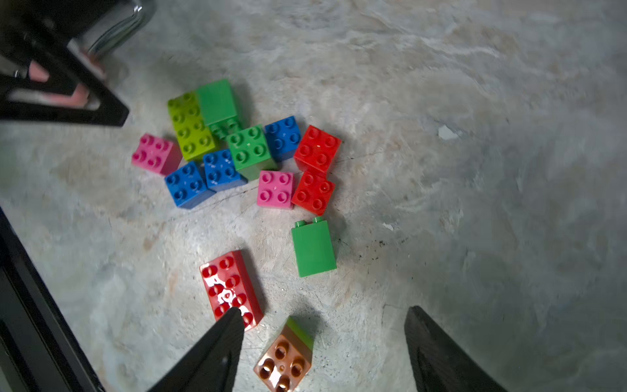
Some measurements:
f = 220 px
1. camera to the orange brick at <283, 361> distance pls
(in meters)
0.163 m
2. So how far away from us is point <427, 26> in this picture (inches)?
10.2 in
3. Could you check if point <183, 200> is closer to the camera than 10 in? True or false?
True
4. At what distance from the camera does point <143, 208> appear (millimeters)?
222 mm
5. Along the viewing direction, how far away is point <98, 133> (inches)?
9.2 in
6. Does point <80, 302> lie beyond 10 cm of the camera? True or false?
True
